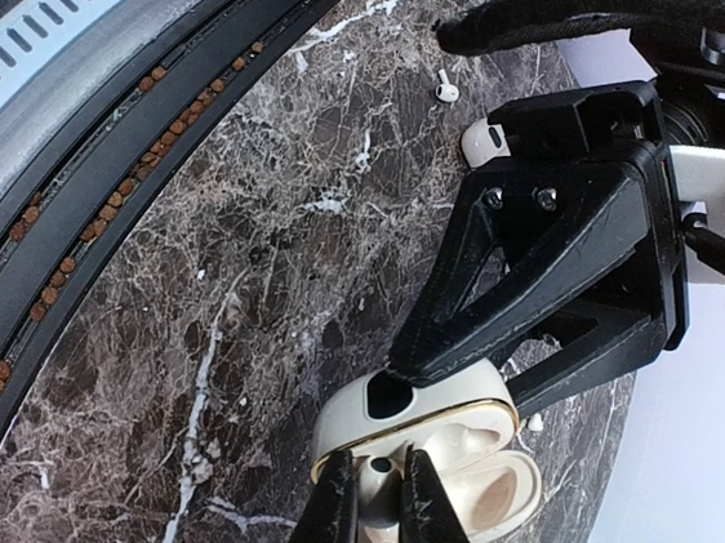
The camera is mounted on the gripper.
Prompt: Quick sanity check: is the cream charging case at column 461, row 418 closer than 1 cm to the end effector tips?
Response: No

Prompt: Tell me the distance from the viewpoint to the white earbud at column 446, row 92.
Response: ~33.7 cm

Prompt: How far across, left or right, is the white earbud at column 446, row 92 from the jaws?
Response: 5.5 cm right

